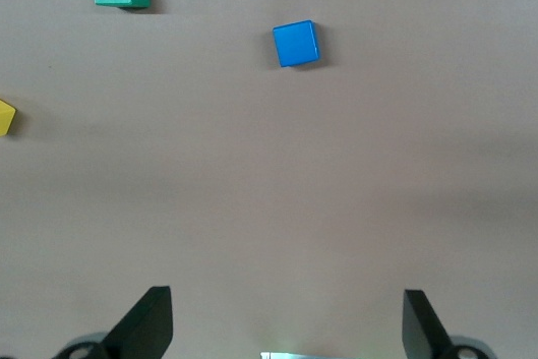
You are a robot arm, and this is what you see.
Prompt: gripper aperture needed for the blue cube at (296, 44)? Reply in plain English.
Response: That'd be about 2.1 inches.

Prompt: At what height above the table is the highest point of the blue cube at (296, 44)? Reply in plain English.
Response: Its top is 1.9 inches up.

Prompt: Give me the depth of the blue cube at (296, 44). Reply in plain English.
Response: Its depth is about 19.4 inches.

